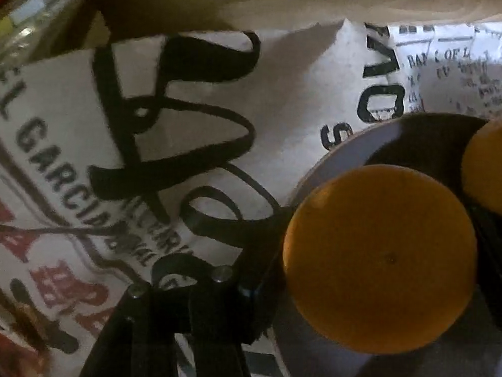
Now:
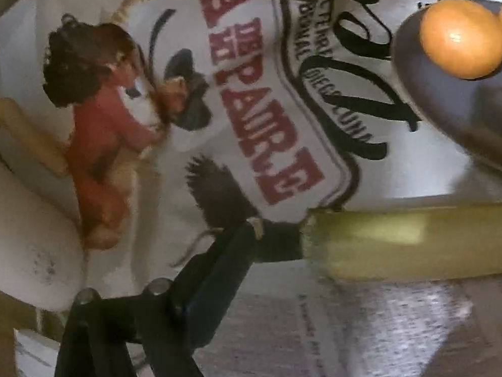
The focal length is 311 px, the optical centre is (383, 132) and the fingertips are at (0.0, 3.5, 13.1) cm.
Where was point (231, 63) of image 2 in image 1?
[64, 306]
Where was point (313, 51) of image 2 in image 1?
[162, 253]
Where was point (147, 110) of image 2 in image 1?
out of view
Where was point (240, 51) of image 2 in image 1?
[65, 296]
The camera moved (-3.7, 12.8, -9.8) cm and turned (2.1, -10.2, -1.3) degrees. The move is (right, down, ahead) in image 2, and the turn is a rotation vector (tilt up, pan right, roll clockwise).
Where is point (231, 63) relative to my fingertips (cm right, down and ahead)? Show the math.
Match in image 1: (64, 306)
Lens distortion: too large to triangulate
Depth ≈ 18.8 cm
Right of the camera ≈ -10.2 cm
Down from the camera ≈ -4.6 cm
From the fingertips = (right, down, depth) - fingertips = (-10.2, -4.6, 18.8) - (0.0, 3.5, 13.1) = (-10.2, -8.1, 5.7) cm
If I closed now, would that point be between the fingertips? no
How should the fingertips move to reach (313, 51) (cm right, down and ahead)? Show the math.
Match in image 1: (162, 253)
Lens distortion: too large to triangulate
Depth ≈ 23.3 cm
Right of the camera ≈ -5.4 cm
Down from the camera ≈ -6.4 cm
From the fingertips = (right, down, depth) - fingertips = (-5.4, -6.4, 23.3) - (0.0, 3.5, 13.1) = (-5.4, -9.9, 10.2) cm
If I closed now, would that point be between the fingertips? no
